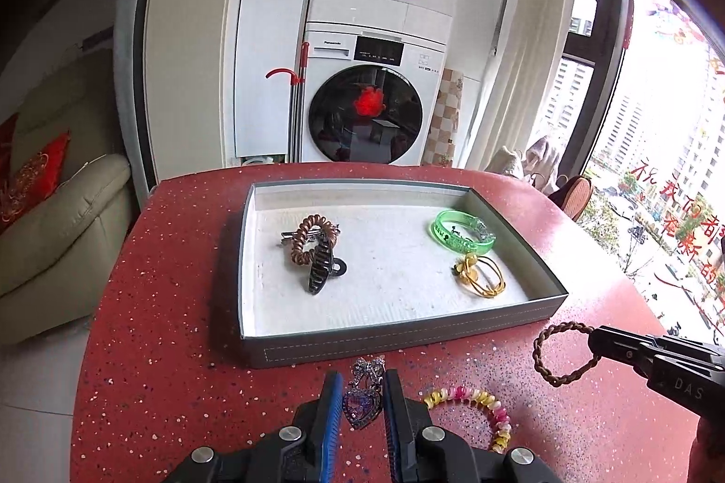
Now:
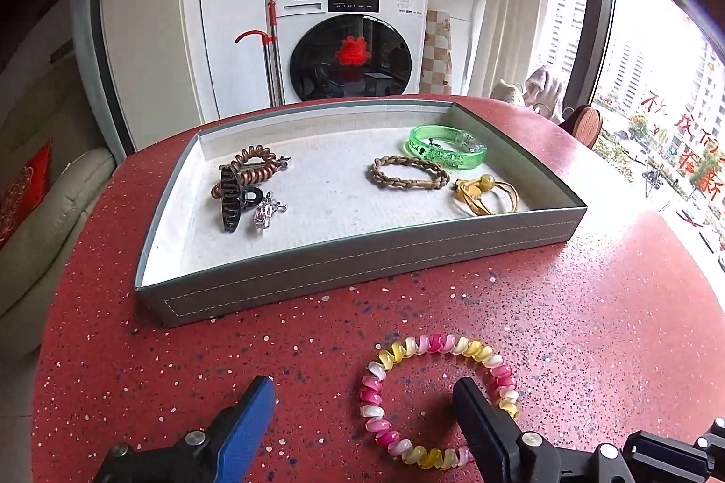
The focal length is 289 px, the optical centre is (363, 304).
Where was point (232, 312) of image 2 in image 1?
[311, 362]
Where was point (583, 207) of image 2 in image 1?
[565, 294]
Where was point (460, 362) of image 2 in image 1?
[473, 406]
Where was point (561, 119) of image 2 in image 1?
[555, 188]
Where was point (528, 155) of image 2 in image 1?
[525, 244]
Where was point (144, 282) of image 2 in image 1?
[246, 332]
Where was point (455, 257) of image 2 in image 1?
[470, 332]
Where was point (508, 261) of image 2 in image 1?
[505, 335]
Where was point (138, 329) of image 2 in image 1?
[215, 363]
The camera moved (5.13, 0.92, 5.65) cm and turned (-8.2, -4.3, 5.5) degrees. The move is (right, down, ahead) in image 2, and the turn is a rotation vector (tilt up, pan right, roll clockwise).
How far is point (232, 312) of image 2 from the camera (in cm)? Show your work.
Match in image 1: (311, 362)
Lens distortion: too large to triangulate
Depth by eye ~ 14.2 cm
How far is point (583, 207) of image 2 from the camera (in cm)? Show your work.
Match in image 1: (565, 294)
Lens distortion: too large to triangulate
Depth by eye ~ 15.4 cm
